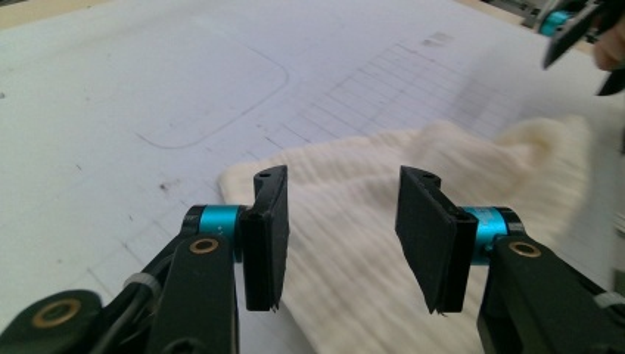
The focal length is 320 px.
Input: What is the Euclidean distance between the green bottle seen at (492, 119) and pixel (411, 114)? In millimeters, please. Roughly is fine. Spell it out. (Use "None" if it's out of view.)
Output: None
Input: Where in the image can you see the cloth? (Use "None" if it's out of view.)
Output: (383, 221)
